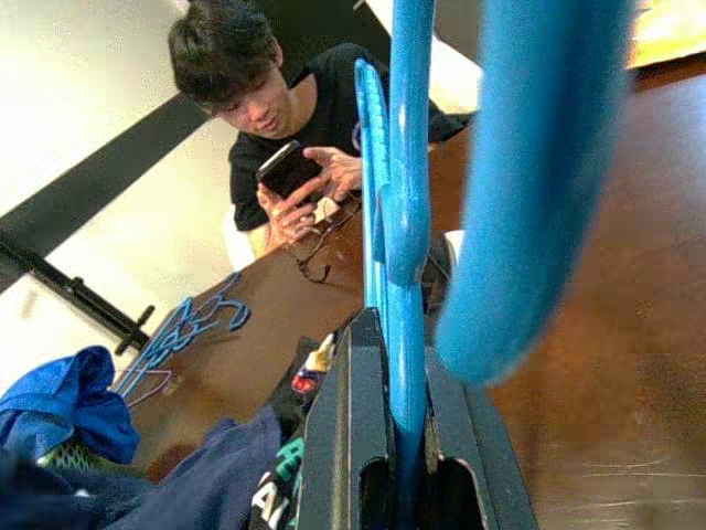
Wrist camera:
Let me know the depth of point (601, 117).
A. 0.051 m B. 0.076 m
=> A. 0.051 m
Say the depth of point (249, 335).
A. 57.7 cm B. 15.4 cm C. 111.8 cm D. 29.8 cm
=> A. 57.7 cm
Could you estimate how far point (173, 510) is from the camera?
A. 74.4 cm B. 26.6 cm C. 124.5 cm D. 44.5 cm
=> B. 26.6 cm
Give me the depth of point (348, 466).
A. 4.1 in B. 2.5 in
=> B. 2.5 in
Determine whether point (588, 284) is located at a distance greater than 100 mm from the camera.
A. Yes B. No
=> A. Yes
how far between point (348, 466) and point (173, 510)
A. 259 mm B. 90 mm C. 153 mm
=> A. 259 mm
